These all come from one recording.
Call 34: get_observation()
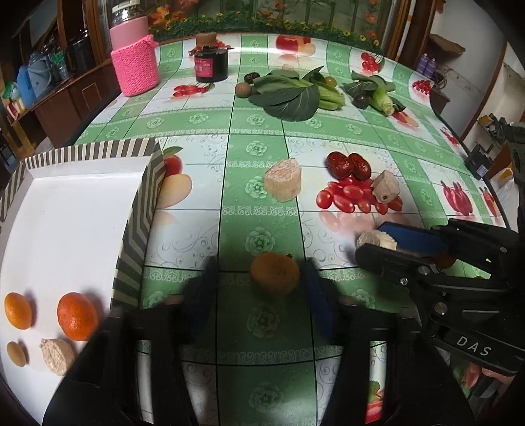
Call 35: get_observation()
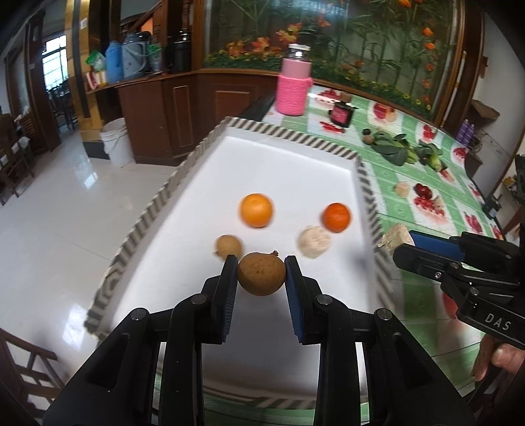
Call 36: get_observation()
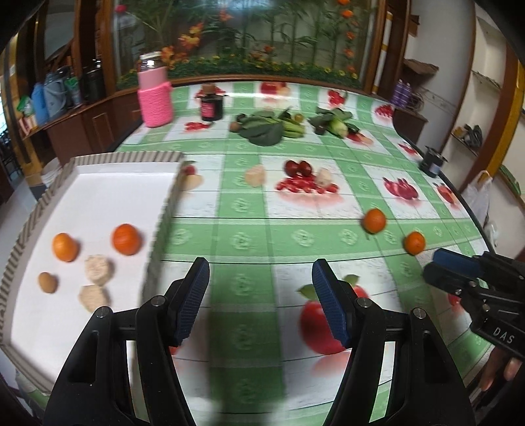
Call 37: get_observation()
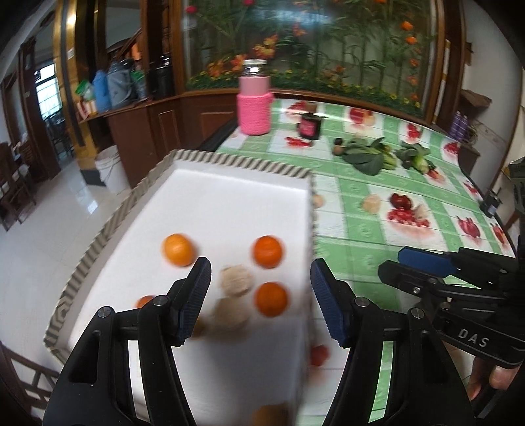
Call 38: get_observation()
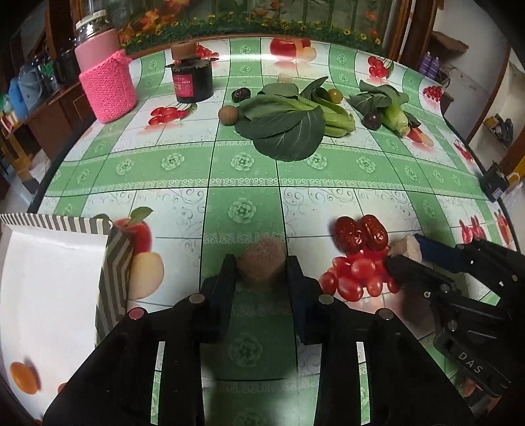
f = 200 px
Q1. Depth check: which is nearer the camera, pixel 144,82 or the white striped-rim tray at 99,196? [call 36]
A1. the white striped-rim tray at 99,196

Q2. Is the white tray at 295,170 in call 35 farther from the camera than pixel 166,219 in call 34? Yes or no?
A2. yes

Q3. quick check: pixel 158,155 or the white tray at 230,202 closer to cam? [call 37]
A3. the white tray at 230,202

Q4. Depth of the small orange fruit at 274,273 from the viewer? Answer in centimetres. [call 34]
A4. 10.3 cm

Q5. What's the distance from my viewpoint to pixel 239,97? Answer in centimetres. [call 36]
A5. 51.5 cm

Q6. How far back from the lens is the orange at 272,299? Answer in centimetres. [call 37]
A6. 15.5 cm

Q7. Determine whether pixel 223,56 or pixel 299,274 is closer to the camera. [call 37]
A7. pixel 299,274

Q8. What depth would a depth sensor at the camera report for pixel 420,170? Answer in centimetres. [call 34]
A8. 20.0 cm

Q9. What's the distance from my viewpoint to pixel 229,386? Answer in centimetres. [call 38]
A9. 8.6 cm

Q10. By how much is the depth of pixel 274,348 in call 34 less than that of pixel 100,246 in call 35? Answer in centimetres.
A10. 83.7 cm

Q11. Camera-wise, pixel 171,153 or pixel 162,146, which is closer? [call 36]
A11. pixel 171,153

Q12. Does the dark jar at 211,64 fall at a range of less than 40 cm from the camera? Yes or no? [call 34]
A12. yes

